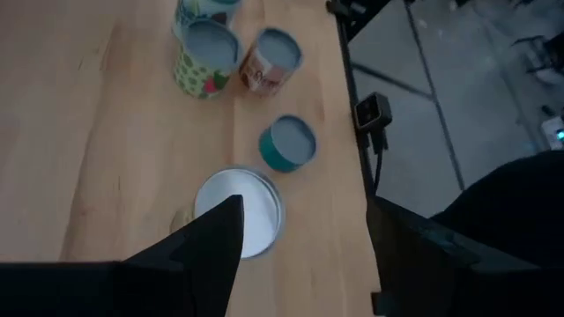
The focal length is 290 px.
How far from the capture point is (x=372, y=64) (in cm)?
218.1

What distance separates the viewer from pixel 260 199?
0.702 feet

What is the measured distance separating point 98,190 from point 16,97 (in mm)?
105

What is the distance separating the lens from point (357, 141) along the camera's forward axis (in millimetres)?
443

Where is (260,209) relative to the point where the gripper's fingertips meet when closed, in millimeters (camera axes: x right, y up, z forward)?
(-27, -17, 102)

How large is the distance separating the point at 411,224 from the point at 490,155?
10.373ft

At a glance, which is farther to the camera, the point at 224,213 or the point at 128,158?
the point at 128,158

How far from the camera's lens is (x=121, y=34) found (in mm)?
311

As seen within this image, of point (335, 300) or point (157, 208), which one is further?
point (335, 300)

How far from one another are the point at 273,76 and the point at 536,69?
5224 millimetres

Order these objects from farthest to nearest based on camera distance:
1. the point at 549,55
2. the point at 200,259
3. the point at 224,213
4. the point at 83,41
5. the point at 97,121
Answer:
the point at 549,55, the point at 83,41, the point at 97,121, the point at 224,213, the point at 200,259

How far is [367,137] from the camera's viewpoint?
1.428 ft

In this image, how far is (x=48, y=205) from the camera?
22.7cm

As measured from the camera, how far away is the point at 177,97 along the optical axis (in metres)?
0.318

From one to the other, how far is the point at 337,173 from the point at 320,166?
2.9 centimetres

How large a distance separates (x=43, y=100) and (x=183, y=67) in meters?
0.127

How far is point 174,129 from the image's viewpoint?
0.303 m

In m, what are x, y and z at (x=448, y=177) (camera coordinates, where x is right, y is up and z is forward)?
(1.255, -0.126, 2.165)

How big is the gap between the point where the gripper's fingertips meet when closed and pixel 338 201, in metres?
0.280

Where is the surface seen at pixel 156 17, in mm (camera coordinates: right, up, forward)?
(-154, 174, 342)

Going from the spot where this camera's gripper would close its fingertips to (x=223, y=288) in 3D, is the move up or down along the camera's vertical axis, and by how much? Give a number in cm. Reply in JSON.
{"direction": "down", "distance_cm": 1.7}

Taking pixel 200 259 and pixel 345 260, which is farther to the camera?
pixel 345 260

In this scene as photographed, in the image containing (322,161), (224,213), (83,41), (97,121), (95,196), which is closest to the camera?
(224,213)

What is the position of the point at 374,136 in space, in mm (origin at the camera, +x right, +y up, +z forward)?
(134, 35, 418)

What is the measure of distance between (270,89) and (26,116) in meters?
0.245

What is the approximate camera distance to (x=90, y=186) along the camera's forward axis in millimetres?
246

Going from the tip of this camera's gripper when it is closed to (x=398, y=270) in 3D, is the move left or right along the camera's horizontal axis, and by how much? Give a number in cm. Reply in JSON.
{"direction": "right", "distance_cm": 2.4}
